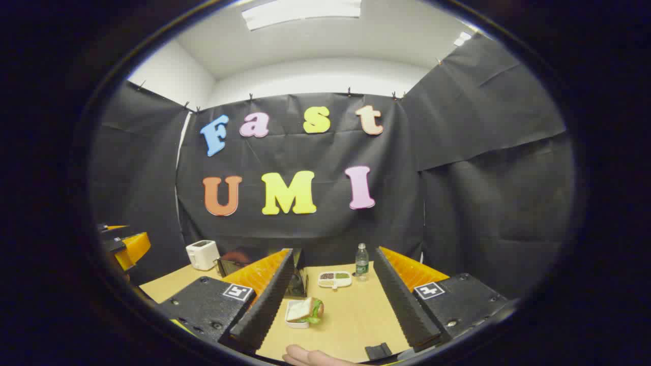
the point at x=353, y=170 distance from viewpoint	105.1 cm
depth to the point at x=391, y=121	107.3 cm
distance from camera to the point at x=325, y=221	101.3 cm
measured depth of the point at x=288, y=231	99.1 cm
